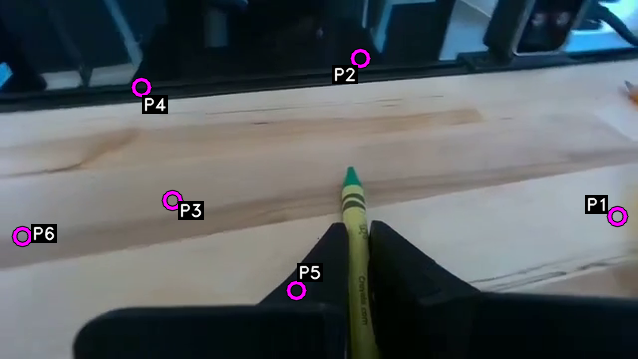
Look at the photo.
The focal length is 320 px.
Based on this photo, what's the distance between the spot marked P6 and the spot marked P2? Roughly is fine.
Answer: A string stretched from the spot marked P6 to the spot marked P2 would measure 19cm.
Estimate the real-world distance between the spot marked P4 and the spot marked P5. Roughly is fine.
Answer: The straight-line distance between the spot marked P4 and the spot marked P5 is 17cm.
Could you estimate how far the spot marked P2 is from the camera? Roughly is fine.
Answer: The camera is separated from the spot marked P2 by 21cm.
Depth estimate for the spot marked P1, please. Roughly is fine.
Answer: In camera coordinates, the spot marked P1 has a depth of 13cm.
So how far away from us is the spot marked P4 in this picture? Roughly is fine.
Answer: The depth at the spot marked P4 is 18cm.
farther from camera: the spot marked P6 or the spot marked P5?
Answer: Between the spot marked P6 and the spot marked P5, the more distant from the lens is the spot marked P6.
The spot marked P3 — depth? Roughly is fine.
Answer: The camera sees the spot marked P3 at a depth of 12cm.
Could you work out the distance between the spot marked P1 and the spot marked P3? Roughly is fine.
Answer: Straight-line distance, the spot marked P1 to the spot marked P3: 18cm.
